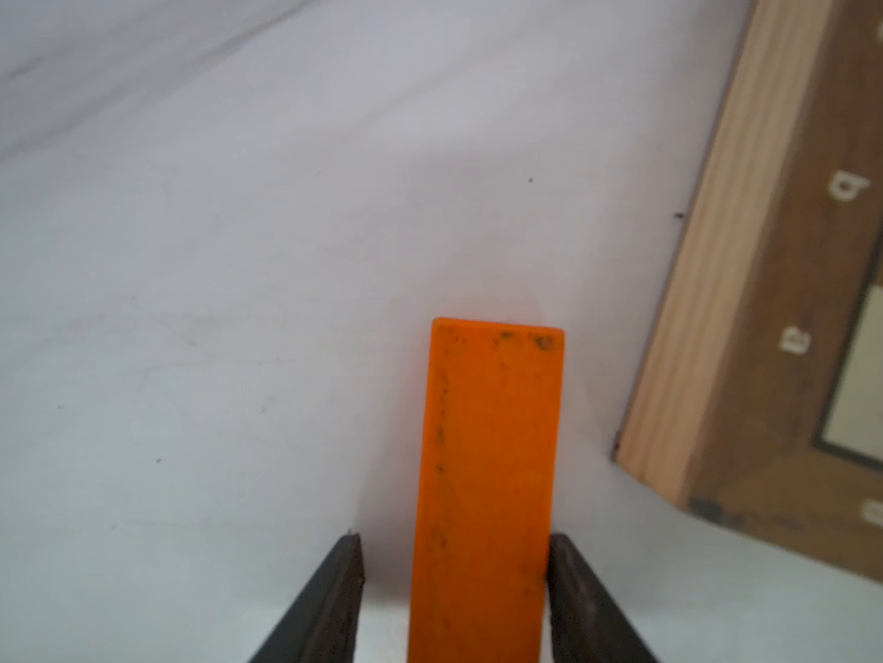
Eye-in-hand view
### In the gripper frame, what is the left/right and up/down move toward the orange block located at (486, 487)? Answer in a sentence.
You'd go 0.7 cm to the right and 2.6 cm up.

